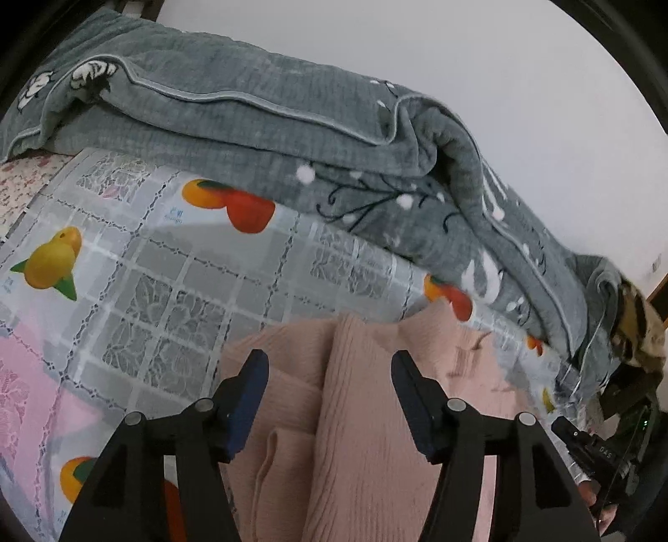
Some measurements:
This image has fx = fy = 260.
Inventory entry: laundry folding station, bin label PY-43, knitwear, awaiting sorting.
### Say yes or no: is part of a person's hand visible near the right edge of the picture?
Yes, some fingers can be seen near the lower right edge, by a black device.

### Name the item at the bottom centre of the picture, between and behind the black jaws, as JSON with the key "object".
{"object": "folded pink ribbed garment"}

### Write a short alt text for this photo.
Two black gripper jaws reach toward a folded pink ribbed garment lying on a patterned sheet, with a rumpled grey cloth behind it.

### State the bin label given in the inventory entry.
PY-43

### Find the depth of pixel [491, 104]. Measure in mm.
The depth is 421 millimeters.

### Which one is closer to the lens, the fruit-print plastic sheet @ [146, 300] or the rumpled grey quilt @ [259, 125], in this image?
The fruit-print plastic sheet is closest.

